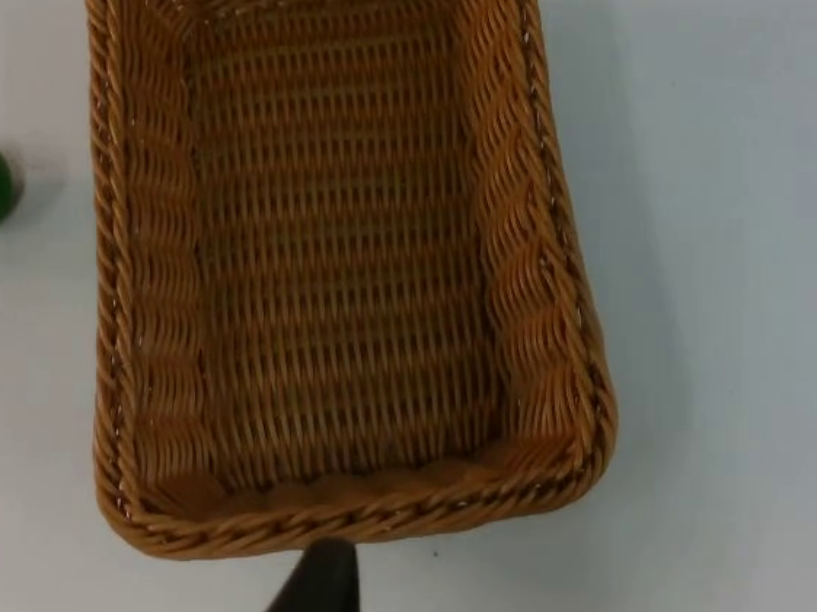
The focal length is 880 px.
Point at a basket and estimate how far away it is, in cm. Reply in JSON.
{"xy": [351, 343], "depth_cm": 40.5}
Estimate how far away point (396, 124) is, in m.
0.434
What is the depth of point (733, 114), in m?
0.440
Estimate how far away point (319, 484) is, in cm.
38.0
